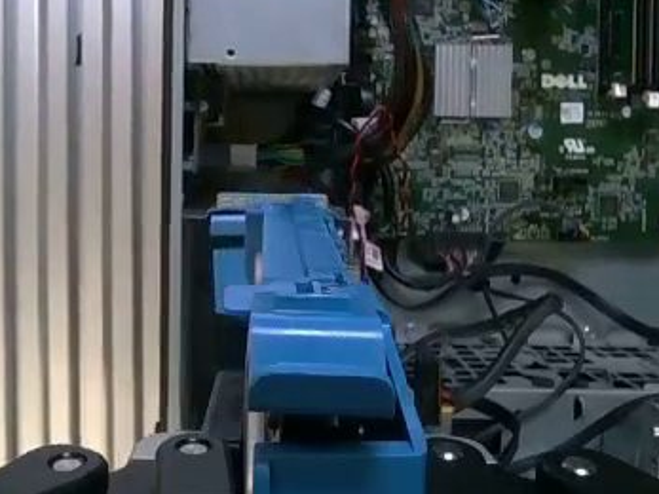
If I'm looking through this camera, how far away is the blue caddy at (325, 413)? 109 millimetres
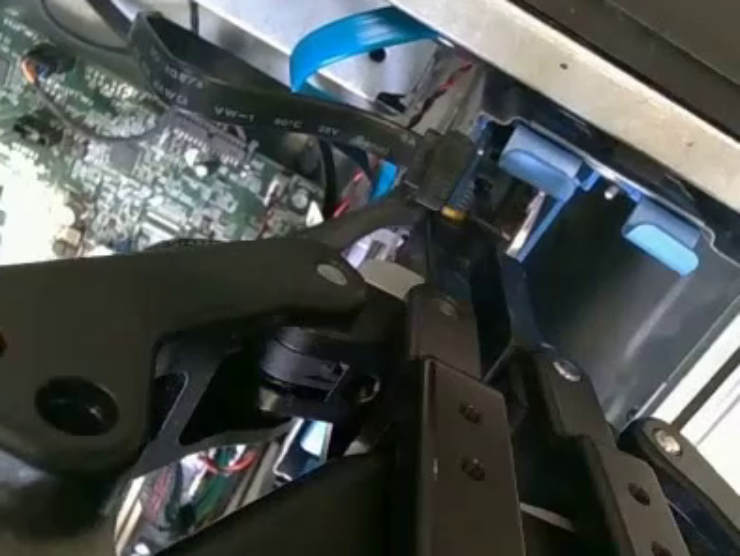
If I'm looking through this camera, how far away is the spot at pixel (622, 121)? 134 millimetres
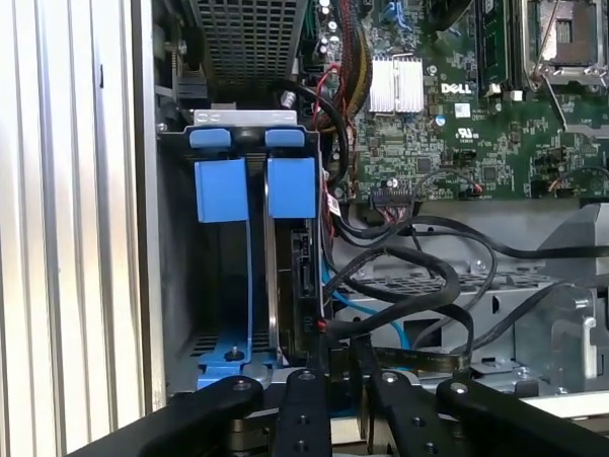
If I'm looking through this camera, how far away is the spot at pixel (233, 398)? 96 millimetres
